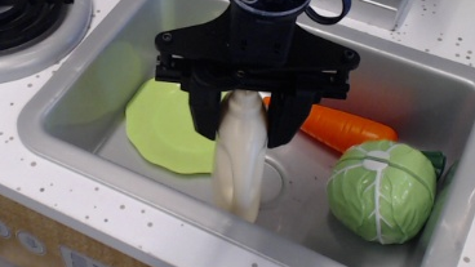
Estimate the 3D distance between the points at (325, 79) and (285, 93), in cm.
2.3
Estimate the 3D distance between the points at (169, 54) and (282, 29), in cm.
6.2
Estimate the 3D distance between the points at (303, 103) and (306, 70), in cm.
1.8
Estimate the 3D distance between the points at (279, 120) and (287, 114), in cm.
1.5
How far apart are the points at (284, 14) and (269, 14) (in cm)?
0.7
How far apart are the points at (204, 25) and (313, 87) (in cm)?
6.4
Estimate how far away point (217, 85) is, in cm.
40.8
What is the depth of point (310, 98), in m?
0.405
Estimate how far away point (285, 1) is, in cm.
35.5
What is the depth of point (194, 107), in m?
0.414
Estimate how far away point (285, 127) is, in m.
0.425
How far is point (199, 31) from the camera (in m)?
0.403
